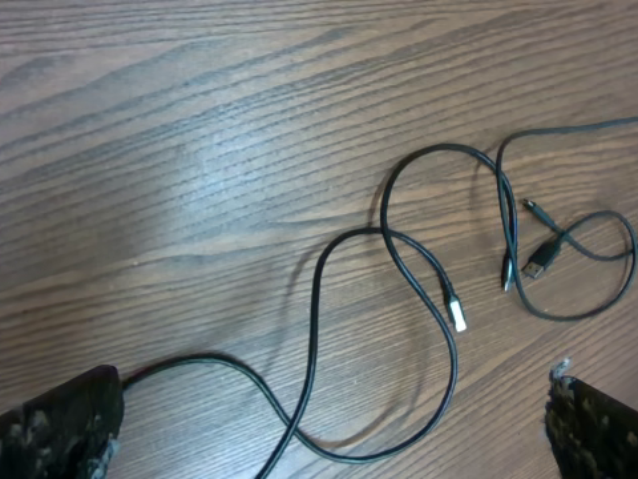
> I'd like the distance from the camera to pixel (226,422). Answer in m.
0.296
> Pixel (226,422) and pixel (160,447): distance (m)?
0.043
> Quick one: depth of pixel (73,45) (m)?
0.250
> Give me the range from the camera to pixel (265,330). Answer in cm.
30.0
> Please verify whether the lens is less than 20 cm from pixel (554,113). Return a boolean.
false
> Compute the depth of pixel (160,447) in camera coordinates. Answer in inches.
11.2
